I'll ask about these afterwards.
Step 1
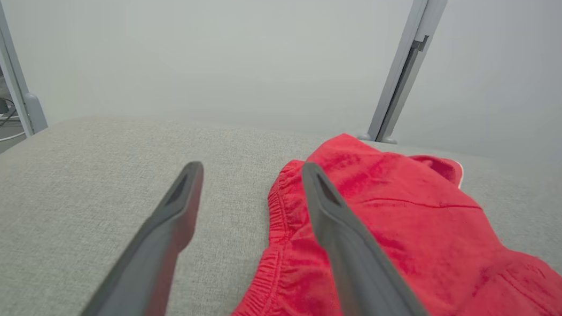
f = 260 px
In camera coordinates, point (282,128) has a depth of 29 in.
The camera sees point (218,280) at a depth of 8 in.
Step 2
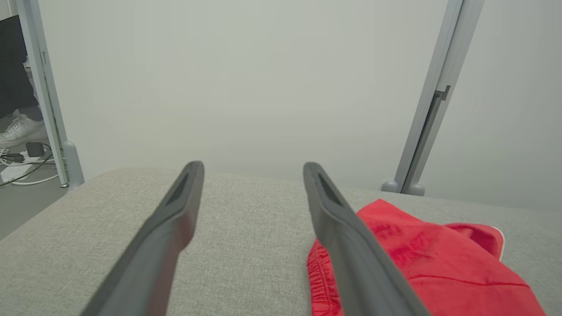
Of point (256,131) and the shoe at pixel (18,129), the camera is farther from the shoe at pixel (18,129).
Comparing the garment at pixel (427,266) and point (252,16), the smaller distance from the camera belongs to the garment at pixel (427,266).
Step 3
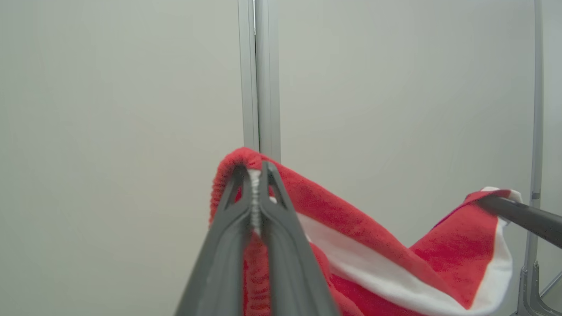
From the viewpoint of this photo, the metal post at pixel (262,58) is 17 in away.
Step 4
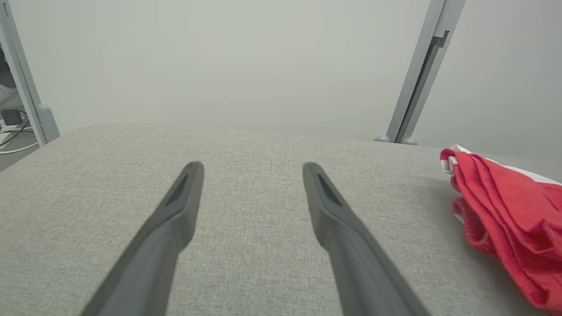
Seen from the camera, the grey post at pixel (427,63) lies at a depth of 24 in.
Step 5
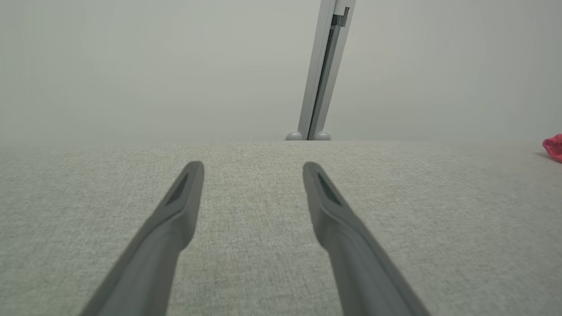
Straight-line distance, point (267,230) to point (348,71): 19 in.
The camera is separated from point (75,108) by 18 in.
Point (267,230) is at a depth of 6 in.
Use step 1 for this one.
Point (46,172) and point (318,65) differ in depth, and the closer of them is point (46,172).
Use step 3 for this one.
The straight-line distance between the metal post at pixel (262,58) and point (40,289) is 18 in.
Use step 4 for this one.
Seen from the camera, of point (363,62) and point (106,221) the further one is point (363,62).
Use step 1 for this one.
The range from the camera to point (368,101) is 27 in.
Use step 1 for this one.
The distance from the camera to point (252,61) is 25 in.
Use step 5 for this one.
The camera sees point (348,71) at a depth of 22 in.
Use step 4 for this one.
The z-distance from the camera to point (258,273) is 7 in.
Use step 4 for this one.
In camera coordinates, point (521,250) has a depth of 7 in.
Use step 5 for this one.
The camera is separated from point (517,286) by 6 in.
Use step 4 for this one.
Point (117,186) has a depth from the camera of 10 in.
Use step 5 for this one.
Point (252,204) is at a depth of 7 in.
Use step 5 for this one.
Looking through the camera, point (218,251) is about 6 in away.
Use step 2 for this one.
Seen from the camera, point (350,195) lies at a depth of 17 in.
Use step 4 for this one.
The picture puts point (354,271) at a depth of 3 in.
